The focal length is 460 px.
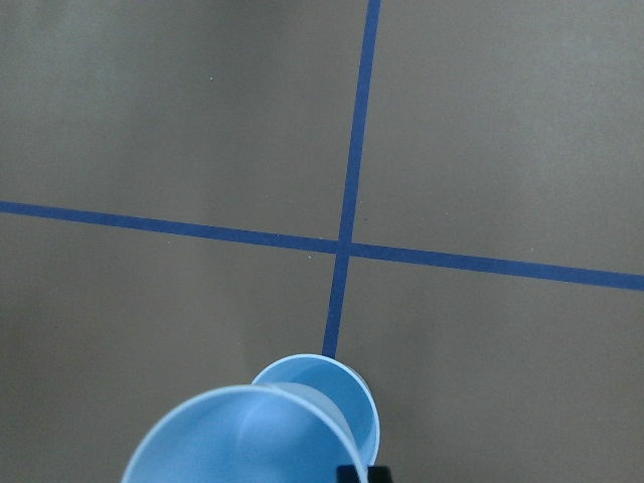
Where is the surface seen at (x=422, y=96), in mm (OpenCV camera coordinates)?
(76, -109, 351)

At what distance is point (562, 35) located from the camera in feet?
1.107

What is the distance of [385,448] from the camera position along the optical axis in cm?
31.3

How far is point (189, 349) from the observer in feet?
1.159

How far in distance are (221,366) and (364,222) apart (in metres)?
0.151

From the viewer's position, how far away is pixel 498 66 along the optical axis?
1.126 ft

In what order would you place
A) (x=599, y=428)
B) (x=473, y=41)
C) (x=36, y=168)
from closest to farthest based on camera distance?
(x=599, y=428), (x=473, y=41), (x=36, y=168)

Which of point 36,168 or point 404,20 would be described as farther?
point 36,168

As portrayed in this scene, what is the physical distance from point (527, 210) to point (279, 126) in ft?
0.645

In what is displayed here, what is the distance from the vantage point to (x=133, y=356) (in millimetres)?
362

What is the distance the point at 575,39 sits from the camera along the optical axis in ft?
1.100

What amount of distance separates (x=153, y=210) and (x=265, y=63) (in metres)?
0.152

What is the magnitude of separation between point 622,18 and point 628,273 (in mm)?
184

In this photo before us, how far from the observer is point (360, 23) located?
372mm

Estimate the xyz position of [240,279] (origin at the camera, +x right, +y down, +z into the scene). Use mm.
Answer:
(-62, 30, 355)

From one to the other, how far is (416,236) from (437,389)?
0.347ft

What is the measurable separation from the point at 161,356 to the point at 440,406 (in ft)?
0.685

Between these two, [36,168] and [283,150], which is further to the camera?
[36,168]

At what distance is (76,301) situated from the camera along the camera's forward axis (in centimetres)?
38.1

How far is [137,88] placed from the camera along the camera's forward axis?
0.406m

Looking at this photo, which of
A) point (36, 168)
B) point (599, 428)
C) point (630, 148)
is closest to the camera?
point (599, 428)

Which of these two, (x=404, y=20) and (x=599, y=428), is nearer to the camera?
(x=599, y=428)

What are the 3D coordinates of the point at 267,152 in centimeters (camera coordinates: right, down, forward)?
(-4.4, -7.0, 36.9)
